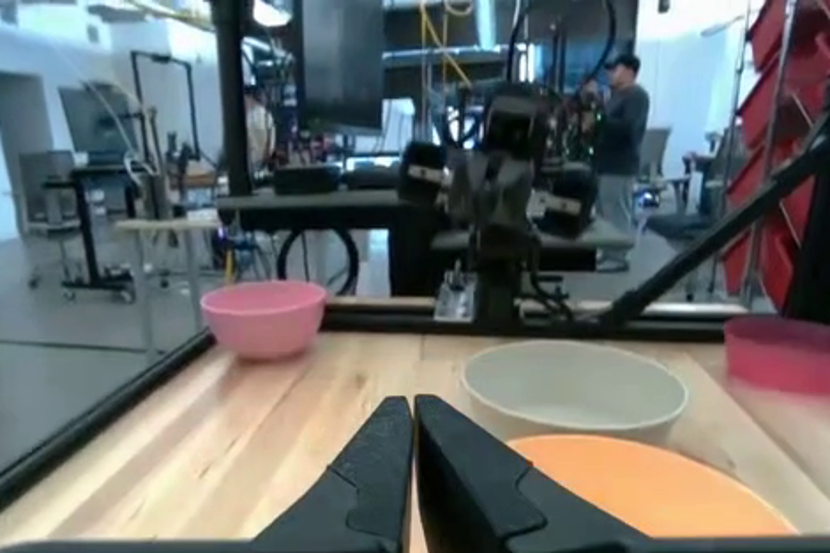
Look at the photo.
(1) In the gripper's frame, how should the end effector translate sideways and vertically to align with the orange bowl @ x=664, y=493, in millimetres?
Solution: right by 169 millimetres / down by 155 millimetres
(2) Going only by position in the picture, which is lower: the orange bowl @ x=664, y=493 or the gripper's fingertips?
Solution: the orange bowl @ x=664, y=493
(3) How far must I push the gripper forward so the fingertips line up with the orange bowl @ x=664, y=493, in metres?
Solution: 0.187 metres
